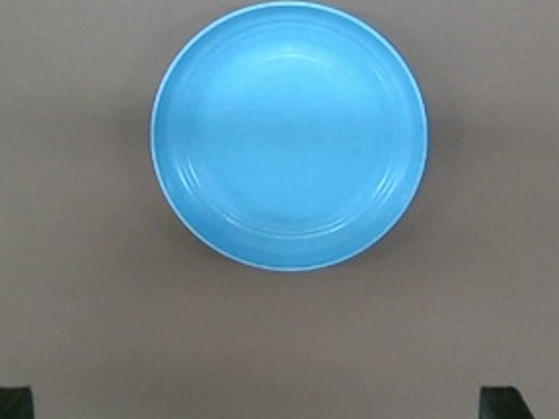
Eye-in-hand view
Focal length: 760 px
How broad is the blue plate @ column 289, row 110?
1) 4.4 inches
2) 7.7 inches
2
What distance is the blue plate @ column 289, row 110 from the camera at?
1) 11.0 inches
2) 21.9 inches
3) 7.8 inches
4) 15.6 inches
2
